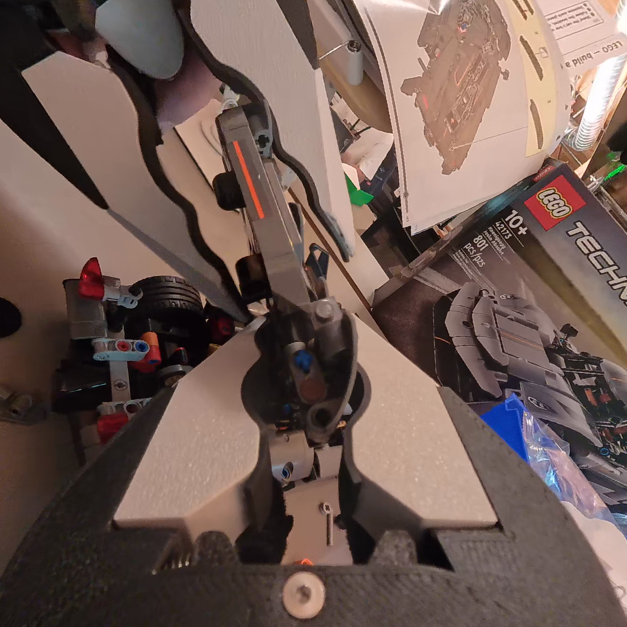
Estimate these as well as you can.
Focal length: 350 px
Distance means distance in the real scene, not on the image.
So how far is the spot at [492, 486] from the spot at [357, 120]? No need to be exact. 94 in.
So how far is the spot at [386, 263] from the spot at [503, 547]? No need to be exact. 50 in.
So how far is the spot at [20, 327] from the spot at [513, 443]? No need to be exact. 14 in.
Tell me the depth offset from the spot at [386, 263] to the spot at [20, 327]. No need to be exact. -44 in.
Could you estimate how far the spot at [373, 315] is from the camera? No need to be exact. 20 in.
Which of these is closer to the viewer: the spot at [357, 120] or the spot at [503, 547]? The spot at [503, 547].
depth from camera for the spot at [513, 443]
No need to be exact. 12 in.
